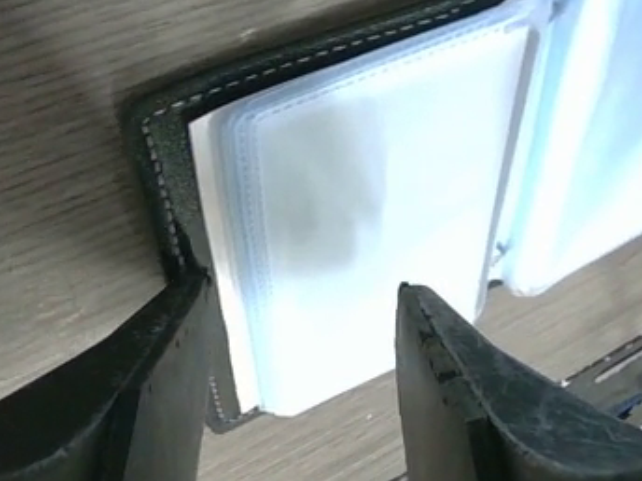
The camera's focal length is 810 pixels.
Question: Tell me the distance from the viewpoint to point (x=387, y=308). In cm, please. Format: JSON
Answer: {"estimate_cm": 18.0}

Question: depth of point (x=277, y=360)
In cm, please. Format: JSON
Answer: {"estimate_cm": 17.1}

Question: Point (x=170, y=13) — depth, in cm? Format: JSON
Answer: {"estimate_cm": 11.1}

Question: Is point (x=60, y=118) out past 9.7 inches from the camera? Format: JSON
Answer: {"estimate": false}

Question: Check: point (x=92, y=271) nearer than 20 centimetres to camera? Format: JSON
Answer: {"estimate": true}

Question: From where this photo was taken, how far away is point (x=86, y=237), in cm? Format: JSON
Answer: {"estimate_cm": 13.2}

